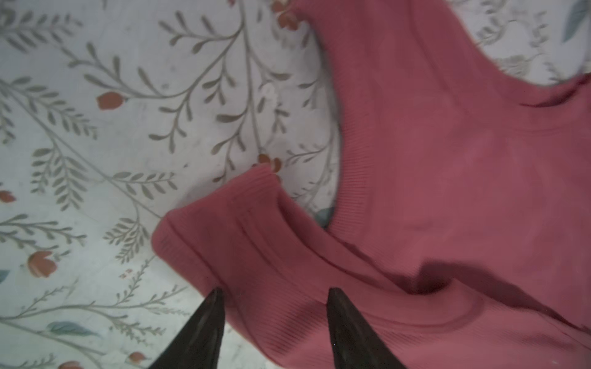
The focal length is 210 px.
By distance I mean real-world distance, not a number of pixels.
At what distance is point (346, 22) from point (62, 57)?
0.13 m

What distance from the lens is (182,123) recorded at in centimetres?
10.3

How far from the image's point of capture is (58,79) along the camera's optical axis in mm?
91

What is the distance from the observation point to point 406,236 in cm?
13.6

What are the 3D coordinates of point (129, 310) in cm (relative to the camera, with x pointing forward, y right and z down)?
(11.0, -7.9, 6.4)

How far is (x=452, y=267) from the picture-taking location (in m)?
0.15

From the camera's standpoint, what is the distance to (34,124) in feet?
0.30

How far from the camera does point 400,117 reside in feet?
0.41

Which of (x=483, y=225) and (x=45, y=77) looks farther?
(x=483, y=225)

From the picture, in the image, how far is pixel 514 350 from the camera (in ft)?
0.50

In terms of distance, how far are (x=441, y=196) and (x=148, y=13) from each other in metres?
0.19

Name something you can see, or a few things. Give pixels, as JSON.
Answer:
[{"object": "shoulder strap", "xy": [224, 230]}]

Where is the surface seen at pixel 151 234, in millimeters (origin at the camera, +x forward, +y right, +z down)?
(107, -65, 25)

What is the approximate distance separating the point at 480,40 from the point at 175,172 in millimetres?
194

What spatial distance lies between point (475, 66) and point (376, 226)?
0.367 feet

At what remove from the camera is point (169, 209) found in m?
0.11

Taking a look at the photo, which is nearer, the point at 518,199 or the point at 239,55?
the point at 239,55
